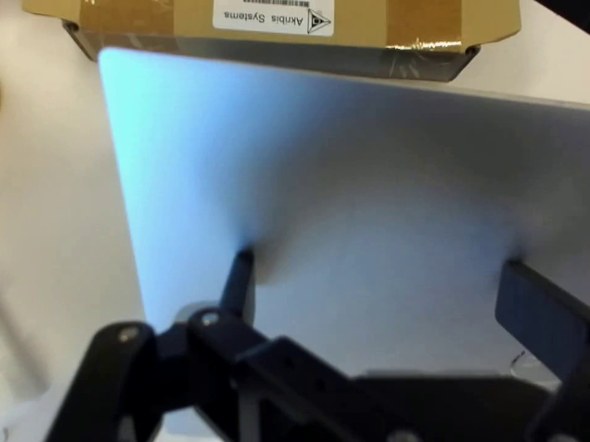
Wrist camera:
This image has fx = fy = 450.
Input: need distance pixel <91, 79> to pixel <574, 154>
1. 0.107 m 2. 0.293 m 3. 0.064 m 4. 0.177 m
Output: 2
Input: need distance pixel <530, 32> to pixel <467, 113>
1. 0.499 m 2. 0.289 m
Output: 2
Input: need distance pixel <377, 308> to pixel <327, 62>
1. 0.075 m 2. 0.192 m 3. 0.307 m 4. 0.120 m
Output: 2
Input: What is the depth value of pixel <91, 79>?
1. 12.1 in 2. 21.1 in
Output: 1
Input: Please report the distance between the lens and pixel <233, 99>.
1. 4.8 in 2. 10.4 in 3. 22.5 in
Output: 1
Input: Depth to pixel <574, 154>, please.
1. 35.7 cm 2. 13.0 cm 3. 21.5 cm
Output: 2
